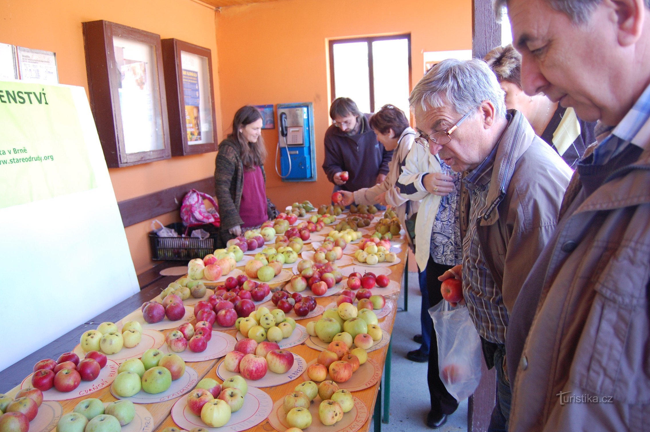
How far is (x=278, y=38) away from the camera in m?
6.15

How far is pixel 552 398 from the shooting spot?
0.78 meters

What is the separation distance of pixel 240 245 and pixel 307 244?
455 mm

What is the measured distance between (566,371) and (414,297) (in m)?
4.06

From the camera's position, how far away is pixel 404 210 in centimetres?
285

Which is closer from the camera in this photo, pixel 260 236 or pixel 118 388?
pixel 118 388

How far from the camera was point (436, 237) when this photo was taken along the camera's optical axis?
8.26ft

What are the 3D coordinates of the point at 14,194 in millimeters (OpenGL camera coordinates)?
(-1435, 98, -2080)

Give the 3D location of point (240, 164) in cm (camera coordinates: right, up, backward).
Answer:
(-72, 44, -382)

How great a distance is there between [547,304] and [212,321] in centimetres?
140

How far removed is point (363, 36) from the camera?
6048mm

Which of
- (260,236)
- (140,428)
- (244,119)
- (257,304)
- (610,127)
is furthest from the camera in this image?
(244,119)

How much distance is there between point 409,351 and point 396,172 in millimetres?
1574

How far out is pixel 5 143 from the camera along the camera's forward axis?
2088 mm

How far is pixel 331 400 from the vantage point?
1.28 metres

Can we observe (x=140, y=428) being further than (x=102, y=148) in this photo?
No

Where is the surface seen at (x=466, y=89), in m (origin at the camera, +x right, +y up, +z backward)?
(0.45, 0.40, -1.40)

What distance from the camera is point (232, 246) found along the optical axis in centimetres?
271

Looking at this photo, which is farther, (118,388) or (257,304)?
(257,304)

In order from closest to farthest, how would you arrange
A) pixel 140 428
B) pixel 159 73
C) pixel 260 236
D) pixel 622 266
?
pixel 622 266, pixel 140 428, pixel 260 236, pixel 159 73

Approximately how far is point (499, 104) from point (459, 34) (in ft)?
15.3

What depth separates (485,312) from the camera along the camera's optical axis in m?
1.48

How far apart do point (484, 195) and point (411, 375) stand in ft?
7.15
